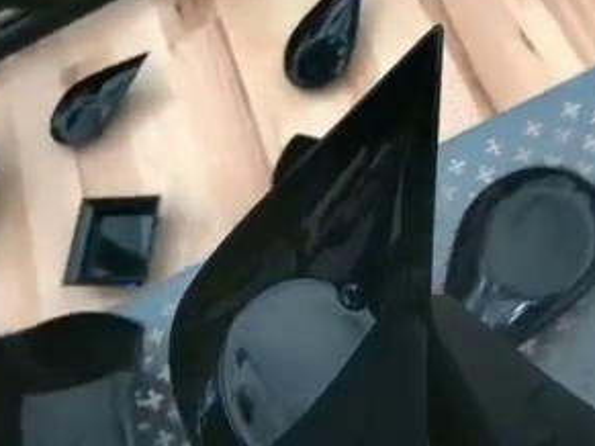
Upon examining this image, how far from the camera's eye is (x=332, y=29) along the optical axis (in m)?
0.448

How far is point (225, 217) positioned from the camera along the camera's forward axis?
1.444 feet

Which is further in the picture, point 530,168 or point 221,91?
point 221,91

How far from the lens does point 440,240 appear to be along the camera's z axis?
0.234 metres

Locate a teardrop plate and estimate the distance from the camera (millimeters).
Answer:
[322, 283], 113 millimeters

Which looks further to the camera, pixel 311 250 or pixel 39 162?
pixel 39 162

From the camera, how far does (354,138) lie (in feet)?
0.347

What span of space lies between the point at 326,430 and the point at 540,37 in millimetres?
398

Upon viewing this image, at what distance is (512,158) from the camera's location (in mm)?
243

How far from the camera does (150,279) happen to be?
442 mm

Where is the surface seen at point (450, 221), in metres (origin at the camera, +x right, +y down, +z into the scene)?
(0.056, 0.000, 0.238)

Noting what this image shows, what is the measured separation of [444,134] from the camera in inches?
15.89

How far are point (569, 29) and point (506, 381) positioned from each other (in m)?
0.385

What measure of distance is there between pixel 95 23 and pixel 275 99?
18.6 cm

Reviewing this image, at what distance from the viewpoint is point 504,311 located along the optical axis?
0.209 metres

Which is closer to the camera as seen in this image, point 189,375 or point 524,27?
point 189,375

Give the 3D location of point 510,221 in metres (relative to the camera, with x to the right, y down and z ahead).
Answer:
(0.072, 0.000, 0.218)
